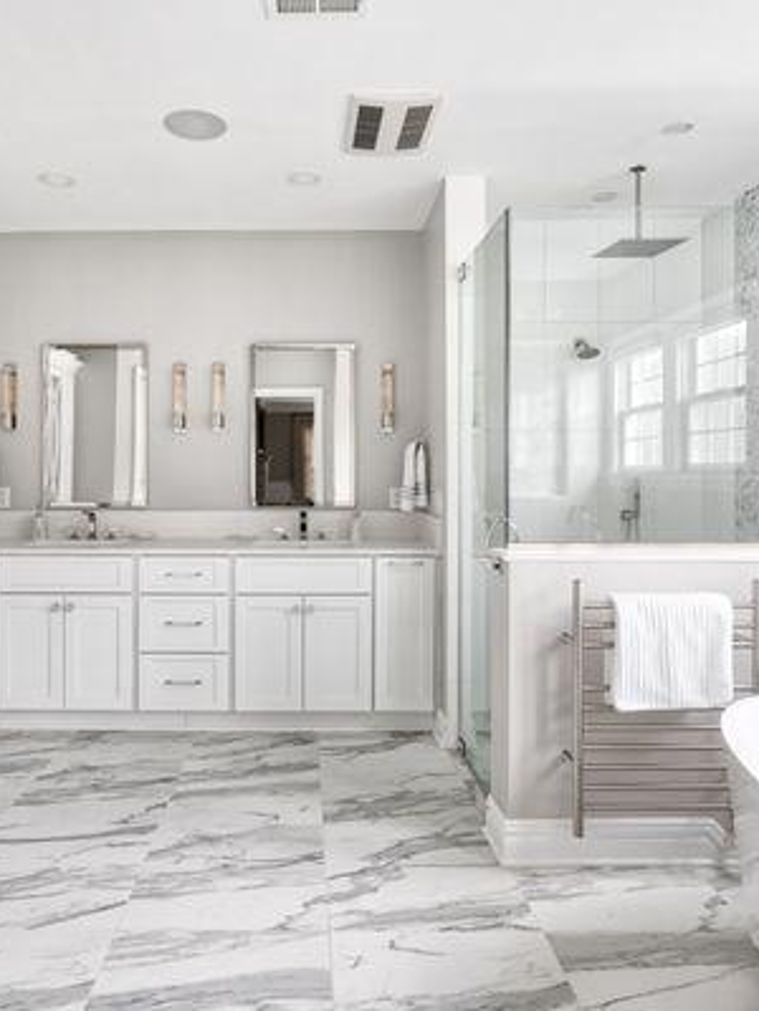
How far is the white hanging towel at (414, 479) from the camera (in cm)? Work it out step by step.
Opposite edges: (414, 440), (414, 511)
Physical size ~ 36.7 cm
Size in the image = 511 - 440 = 71 px
Focal length ~ 840 px
Depth = focal length * physical size / size in the image = 840 * 36.7 / 71 = 434.2 cm
